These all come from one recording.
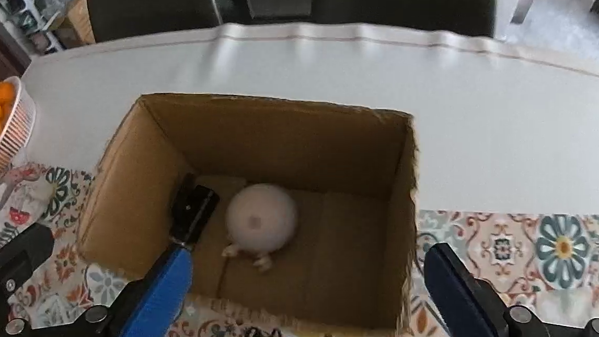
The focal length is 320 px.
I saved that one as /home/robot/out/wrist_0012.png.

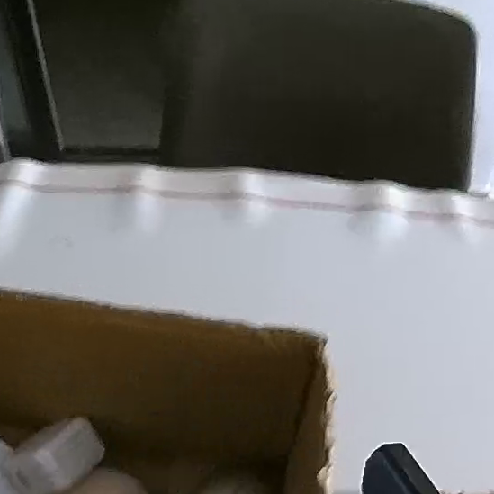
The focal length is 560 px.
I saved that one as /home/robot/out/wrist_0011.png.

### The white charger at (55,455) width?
I'd put it at 3.7cm.

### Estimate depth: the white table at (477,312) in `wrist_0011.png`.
40.0cm from the camera.

